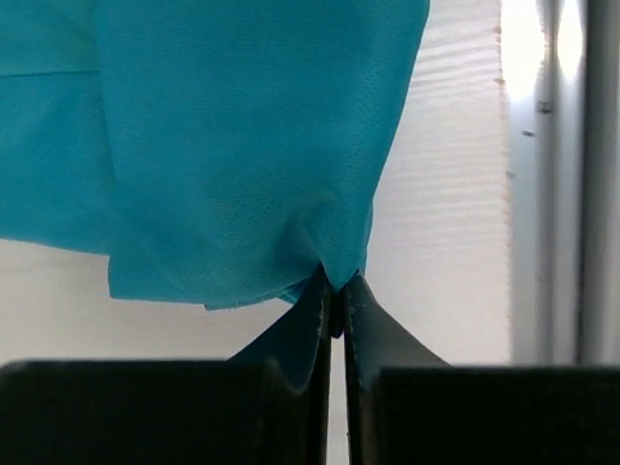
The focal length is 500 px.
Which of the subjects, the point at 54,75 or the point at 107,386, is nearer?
the point at 107,386

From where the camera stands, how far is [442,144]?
0.634ft

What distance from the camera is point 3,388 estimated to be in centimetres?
3.7

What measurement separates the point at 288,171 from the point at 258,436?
0.425 feet

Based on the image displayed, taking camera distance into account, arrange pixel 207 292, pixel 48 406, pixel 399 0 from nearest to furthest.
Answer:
1. pixel 48 406
2. pixel 399 0
3. pixel 207 292

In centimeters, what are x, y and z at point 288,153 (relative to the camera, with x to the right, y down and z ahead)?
(-0.7, -2.6, 16.1)

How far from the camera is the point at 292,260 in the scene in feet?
0.532

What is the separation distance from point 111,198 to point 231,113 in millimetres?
57

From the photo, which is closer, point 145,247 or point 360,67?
point 360,67

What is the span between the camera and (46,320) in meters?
0.235

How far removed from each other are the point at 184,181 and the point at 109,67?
4.6 centimetres

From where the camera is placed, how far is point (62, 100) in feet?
0.611

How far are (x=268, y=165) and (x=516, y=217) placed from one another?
10.8cm

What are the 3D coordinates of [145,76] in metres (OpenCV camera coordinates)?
(-0.055, -0.053, 0.169)

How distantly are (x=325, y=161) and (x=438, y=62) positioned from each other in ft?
0.216

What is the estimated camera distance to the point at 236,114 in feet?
0.546

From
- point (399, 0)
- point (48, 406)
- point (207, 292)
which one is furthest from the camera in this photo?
point (207, 292)

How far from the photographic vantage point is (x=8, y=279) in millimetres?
229

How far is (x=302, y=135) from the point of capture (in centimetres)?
16.0

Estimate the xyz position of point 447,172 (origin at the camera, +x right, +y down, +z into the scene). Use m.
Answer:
(0.055, -0.024, 0.197)

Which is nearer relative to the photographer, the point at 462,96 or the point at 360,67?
the point at 360,67

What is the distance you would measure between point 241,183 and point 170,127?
3.2 centimetres

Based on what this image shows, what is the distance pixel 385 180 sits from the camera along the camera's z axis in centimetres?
20.0
